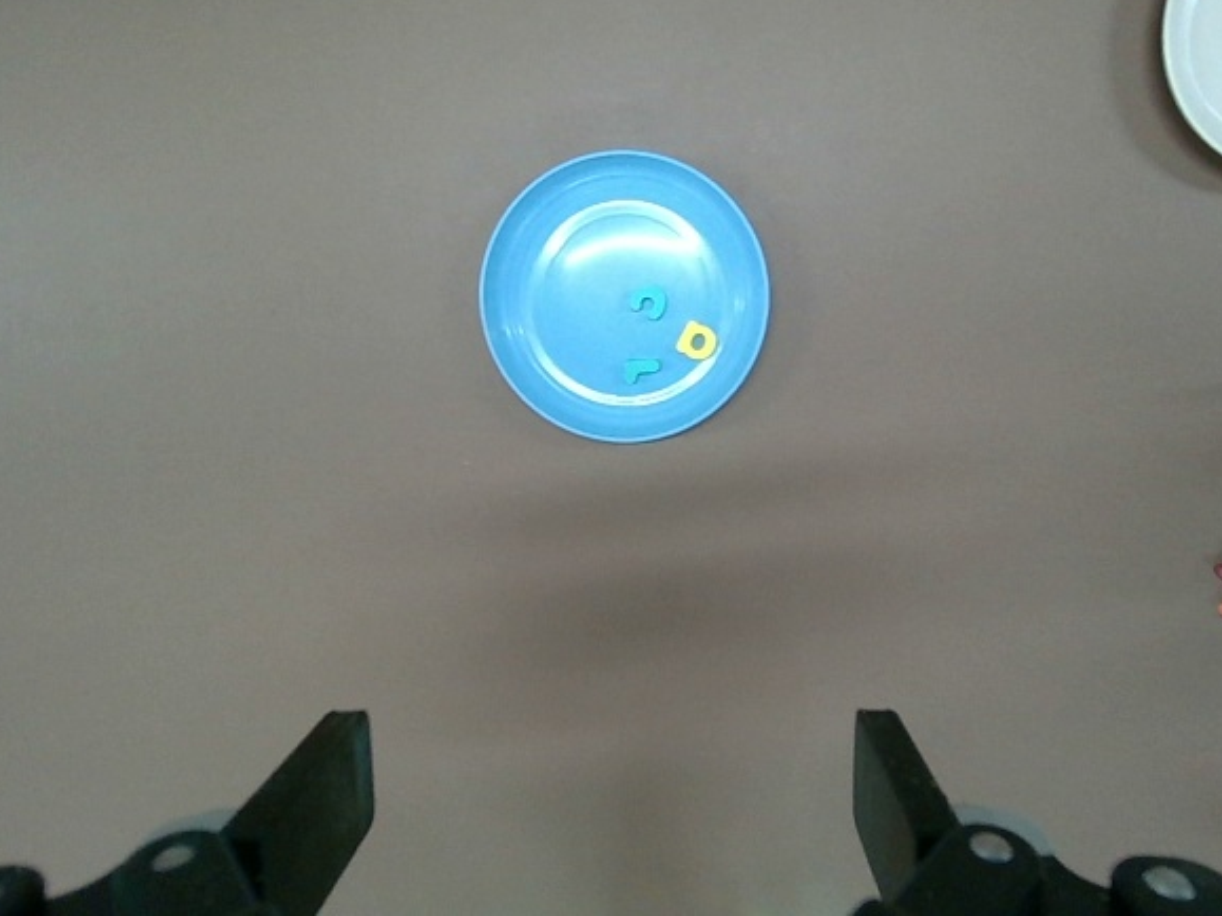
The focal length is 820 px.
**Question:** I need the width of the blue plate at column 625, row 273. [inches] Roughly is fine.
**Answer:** 8 in

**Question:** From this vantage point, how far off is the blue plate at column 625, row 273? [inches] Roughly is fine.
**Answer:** 23 in

